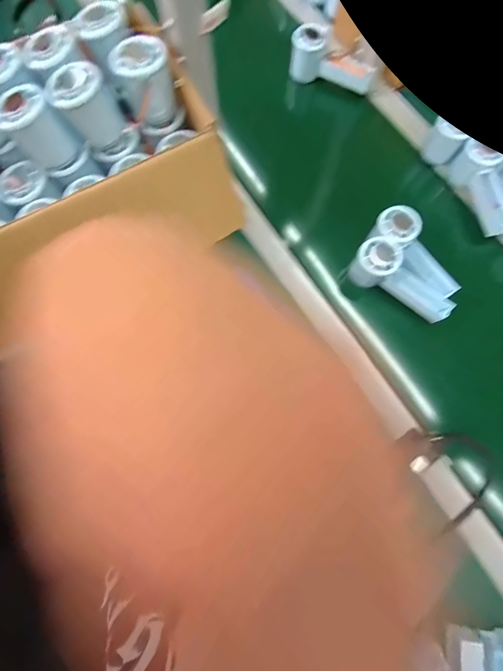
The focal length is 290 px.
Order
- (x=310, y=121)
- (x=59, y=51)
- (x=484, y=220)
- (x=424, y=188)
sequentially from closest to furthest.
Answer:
(x=59, y=51) → (x=484, y=220) → (x=424, y=188) → (x=310, y=121)

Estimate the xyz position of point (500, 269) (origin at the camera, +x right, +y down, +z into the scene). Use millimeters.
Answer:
(449, -120, 521)

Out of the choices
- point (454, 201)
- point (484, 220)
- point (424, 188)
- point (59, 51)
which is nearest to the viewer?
point (59, 51)

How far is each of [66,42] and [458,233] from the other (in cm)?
62.5

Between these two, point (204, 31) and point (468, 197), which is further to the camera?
point (468, 197)

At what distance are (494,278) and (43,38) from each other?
2.462ft

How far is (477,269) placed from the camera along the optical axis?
54.3cm

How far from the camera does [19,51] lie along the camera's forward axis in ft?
1.022

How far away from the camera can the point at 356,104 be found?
1.956 ft

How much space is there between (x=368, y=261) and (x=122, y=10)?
409 millimetres

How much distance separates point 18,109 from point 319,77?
0.520 metres

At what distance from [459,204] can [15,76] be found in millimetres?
647

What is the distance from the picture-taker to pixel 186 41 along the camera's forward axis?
1.046 ft

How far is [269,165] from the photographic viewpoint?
824 millimetres

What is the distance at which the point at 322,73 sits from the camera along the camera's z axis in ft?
1.781

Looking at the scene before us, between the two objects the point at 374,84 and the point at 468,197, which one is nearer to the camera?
the point at 468,197

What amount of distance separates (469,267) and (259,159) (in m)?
0.608

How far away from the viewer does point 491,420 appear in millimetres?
790

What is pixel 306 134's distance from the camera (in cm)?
71.1

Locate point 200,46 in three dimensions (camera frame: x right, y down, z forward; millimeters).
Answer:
(-58, -327, 328)

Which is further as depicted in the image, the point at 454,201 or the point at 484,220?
the point at 454,201

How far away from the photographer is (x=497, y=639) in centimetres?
33.4

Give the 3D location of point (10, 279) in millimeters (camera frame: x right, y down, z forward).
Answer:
(-310, -72, 372)
